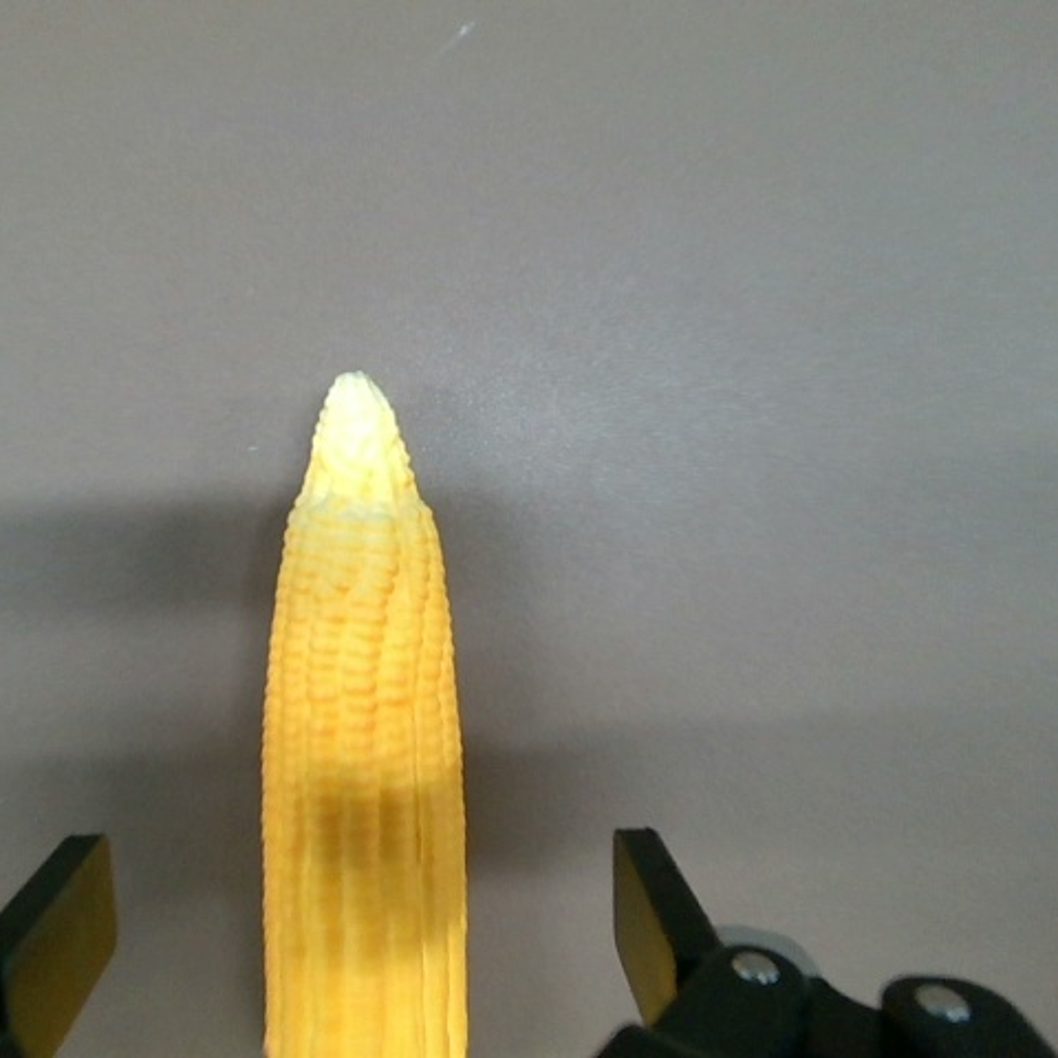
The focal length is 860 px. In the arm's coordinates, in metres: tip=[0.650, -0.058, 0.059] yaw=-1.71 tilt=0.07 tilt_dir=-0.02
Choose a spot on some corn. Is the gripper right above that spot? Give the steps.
Corn: pixel (364, 803)
Spot straight below the gripper: (370, 813)
Gap right in the image ≈ -0.001 m
Gap up in the image ≈ 0.002 m
Image right, in the arm's axes = (cos(yaw), sin(yaw)) = (cos(-1.71), sin(-1.71)) = (-0.139, -0.990)
Image up, in the arm's axes = (-sin(yaw), cos(yaw)) = (0.990, -0.139)
Move = gap right × image right + gap up × image up = -0.001 × (-0.139, -0.990) + 0.002 × (0.990, -0.139) = (0.002, 0.001) m
New position = tip + move = (0.650, -0.058) + (0.002, 0.001) = (0.652, -0.057) m
Length of the move = √(0.002² + 0.001²) = 0.002 m
Lined up (within 0.02 m)? 0.002 < 0.02, so yes
